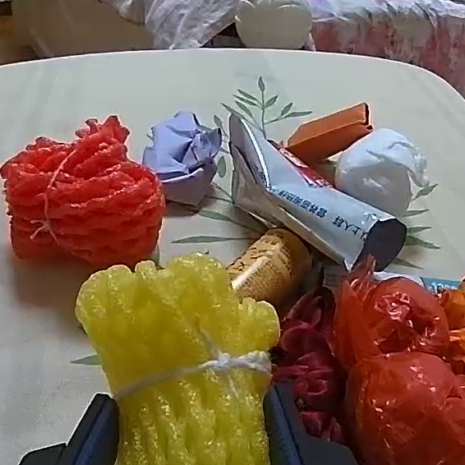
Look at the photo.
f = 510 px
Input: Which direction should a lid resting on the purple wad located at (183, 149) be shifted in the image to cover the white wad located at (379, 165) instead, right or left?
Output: right
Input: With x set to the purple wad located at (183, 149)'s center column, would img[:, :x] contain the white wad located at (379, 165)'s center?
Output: no
